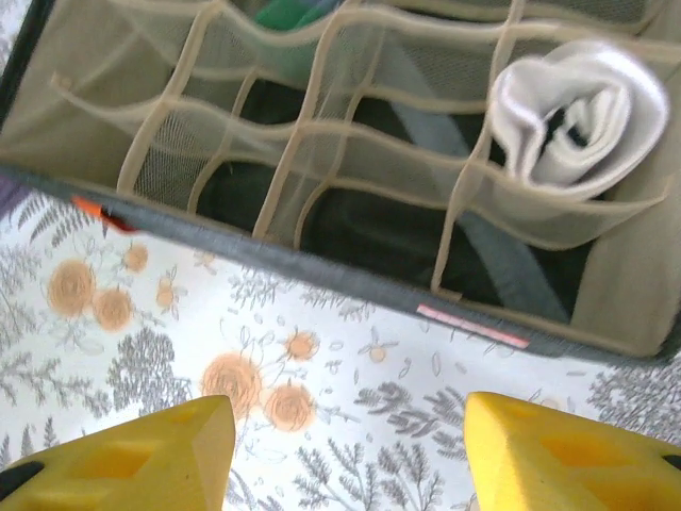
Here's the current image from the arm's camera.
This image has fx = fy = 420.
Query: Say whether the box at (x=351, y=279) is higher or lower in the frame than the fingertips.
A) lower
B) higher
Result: B
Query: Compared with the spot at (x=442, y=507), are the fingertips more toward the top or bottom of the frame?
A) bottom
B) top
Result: B
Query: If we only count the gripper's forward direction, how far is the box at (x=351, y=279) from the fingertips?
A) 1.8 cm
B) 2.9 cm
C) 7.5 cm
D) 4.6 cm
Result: C
